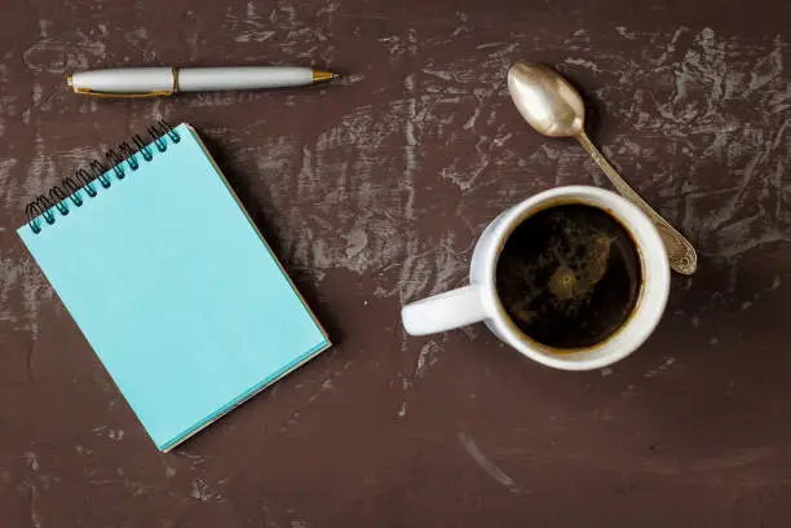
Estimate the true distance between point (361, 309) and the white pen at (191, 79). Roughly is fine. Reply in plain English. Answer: The distance is about 15 cm.
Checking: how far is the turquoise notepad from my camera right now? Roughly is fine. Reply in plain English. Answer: That's 62 cm.
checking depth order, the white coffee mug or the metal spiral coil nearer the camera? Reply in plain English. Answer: The closer one is the white coffee mug.
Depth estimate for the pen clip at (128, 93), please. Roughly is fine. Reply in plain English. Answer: The camera is 61 cm from the pen clip at (128, 93).
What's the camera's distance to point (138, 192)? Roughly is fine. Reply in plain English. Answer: Maybe 61 cm.
